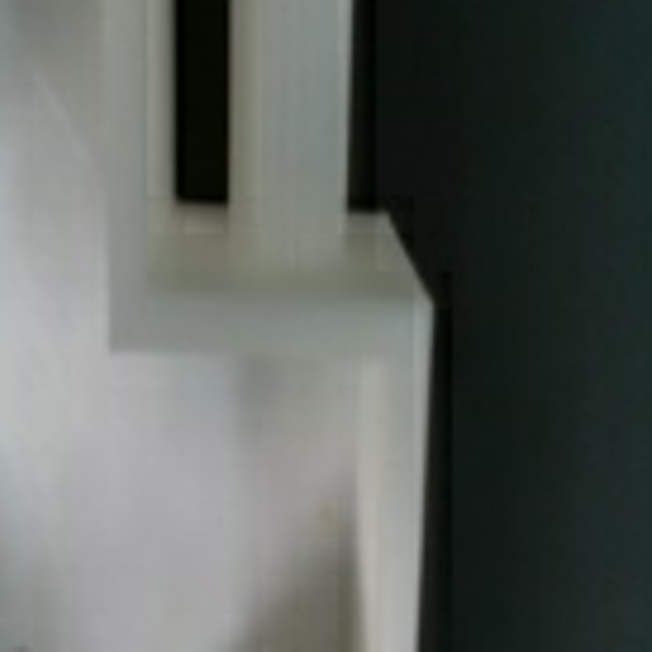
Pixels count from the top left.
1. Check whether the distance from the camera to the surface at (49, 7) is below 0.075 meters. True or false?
false
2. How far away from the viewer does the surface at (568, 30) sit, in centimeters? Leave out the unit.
10.9
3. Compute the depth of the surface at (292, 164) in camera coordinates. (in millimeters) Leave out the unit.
90
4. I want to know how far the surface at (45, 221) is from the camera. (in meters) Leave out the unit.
0.103
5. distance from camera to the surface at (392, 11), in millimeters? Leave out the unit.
107
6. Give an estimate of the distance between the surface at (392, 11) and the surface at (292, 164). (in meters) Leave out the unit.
0.026
